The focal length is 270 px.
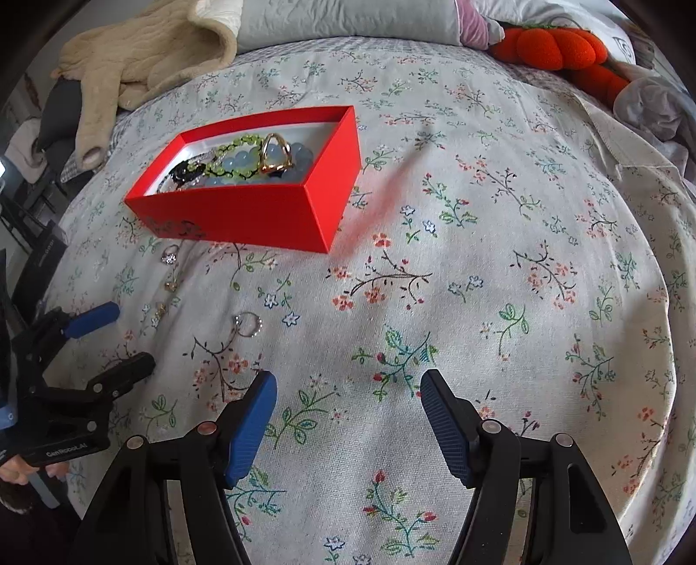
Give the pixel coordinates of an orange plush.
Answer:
[553,44]

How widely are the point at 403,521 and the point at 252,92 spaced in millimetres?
543

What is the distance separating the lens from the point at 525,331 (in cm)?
13.2

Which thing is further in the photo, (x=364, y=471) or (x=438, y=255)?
(x=438, y=255)

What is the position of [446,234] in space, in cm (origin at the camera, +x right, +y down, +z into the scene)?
(6.4, -4.8, 16.5)

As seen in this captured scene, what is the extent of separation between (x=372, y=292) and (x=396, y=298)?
0.045ft

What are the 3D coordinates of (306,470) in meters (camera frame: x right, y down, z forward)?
(-0.021, 0.080, 0.112)

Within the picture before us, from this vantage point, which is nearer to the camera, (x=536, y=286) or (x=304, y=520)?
(x=304, y=520)

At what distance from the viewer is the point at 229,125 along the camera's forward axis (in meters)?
0.175

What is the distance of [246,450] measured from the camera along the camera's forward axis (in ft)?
0.247

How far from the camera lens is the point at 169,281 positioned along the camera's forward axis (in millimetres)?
182

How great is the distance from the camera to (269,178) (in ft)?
0.474

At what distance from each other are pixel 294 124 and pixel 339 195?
75 mm

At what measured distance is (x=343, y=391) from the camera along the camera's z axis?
0.431ft

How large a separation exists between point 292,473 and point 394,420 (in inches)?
2.26

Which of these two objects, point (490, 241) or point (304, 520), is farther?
point (490, 241)

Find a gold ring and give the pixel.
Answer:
(274, 152)

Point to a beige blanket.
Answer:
(152, 52)

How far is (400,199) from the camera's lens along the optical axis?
0.570 feet

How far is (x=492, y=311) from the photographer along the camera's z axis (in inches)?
5.50
